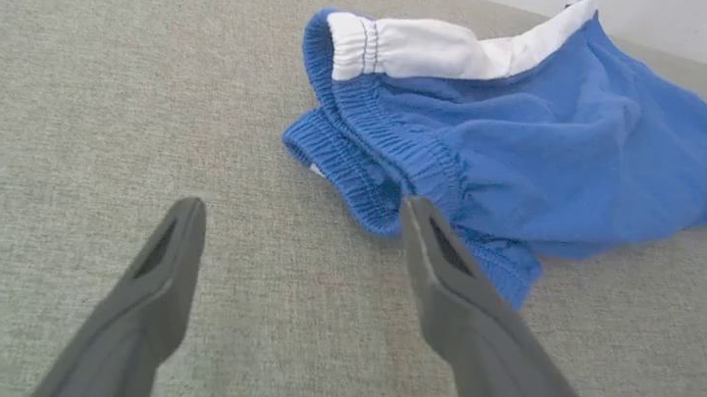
Input: Checking: how far is the garment seen at (559,155) from my camera right now?
Options: 18.6 cm | 35.1 cm
Output: 18.6 cm
Input: Checking: how far is the spot at (318,51) from my camera right now?
Options: 19.8 cm | 10.4 cm | 5.5 cm | 37.5 cm
Output: 19.8 cm
Input: Checking: how far is the spot at (676,62) from my camera right now?
Options: 30.1 cm | 48.6 cm | 18.6 cm | 11.5 cm
Output: 48.6 cm
Input: Checking: how far is the spot at (674,215) from my camera right now?
Options: 43.1 cm | 22.5 cm
Output: 22.5 cm
